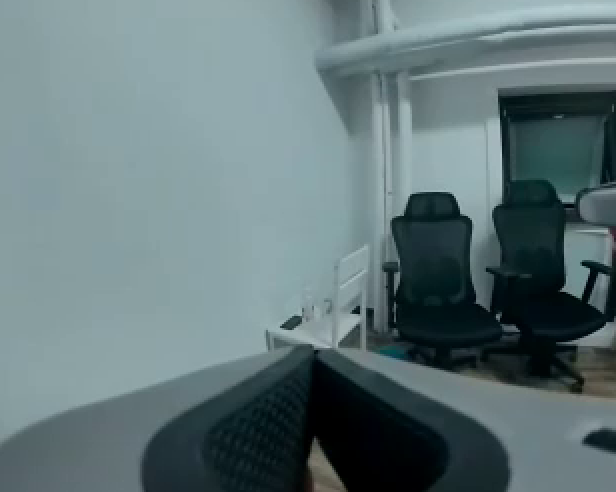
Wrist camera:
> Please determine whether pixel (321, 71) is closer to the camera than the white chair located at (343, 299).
No
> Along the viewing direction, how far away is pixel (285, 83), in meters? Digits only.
1.556
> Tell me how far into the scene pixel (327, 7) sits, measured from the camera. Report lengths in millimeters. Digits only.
1856
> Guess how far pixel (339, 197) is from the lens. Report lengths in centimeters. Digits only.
223.1
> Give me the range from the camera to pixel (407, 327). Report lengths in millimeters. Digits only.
1446
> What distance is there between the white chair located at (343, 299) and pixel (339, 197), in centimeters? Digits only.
103.4
